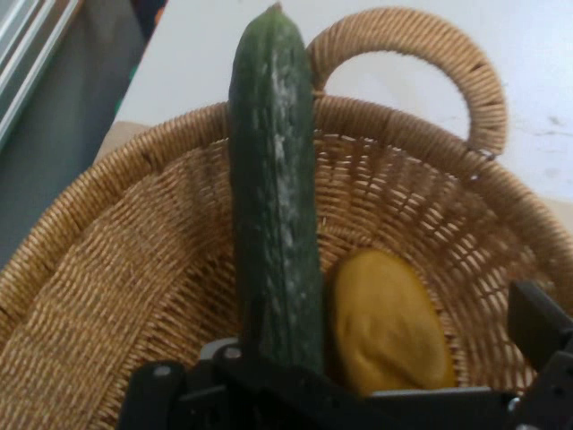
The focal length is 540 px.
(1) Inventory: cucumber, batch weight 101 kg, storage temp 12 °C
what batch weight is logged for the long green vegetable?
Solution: 101 kg
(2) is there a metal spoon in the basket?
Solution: No, there's no spoon in the basket.
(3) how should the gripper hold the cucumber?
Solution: Gently around the middle, without squeezing hard.
(4) Quick check: how far is the basket at pixel 117,296 from the cucumber at pixel 276,206 (millimeters)?
Solution: around 116mm
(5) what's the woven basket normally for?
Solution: It's normally used for holding or carrying things like fruit and vegetables.
(6) How do the cucumber at pixel 276,206 and the basket at pixel 117,296 compare, which is closer to the camera?
Solution: the cucumber
